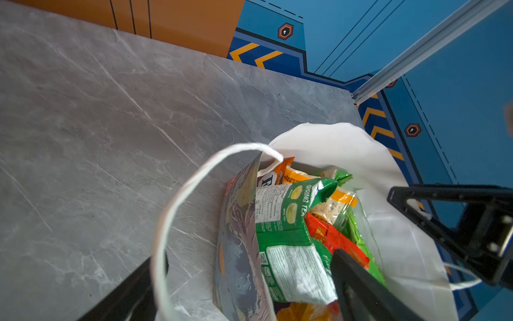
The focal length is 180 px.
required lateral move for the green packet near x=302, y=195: right
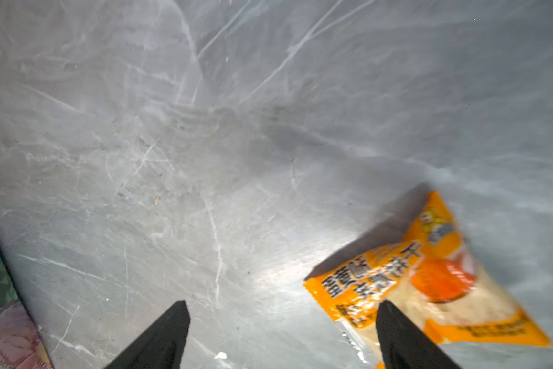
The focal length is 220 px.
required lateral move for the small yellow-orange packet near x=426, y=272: right
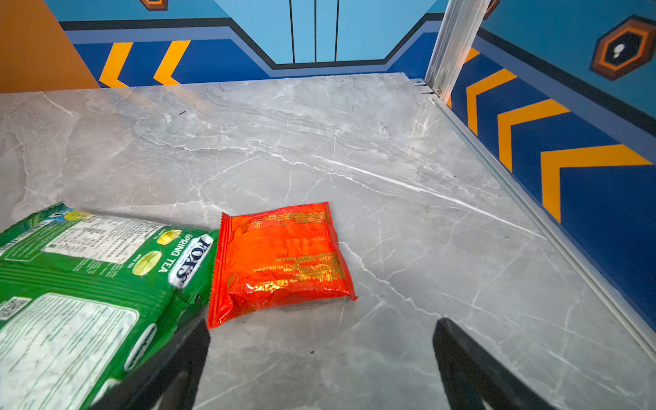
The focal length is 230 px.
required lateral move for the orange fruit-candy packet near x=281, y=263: left
